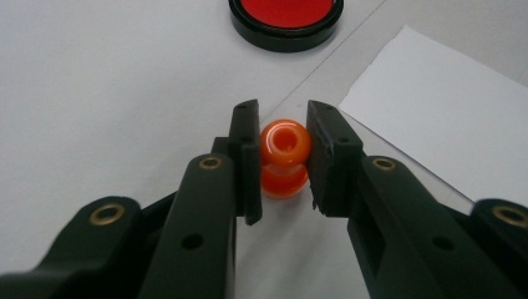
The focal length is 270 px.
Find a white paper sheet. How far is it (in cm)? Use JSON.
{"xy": [433, 101], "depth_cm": 14.4}
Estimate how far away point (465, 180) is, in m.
0.13
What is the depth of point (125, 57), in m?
0.15
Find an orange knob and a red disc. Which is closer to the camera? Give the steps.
Orange knob: pixel (284, 136), depth ≈ 10.3 cm
Red disc: pixel (284, 14), depth ≈ 15.2 cm
Depths: 10.3 < 15.2
Answer: orange knob
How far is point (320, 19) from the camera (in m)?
0.15
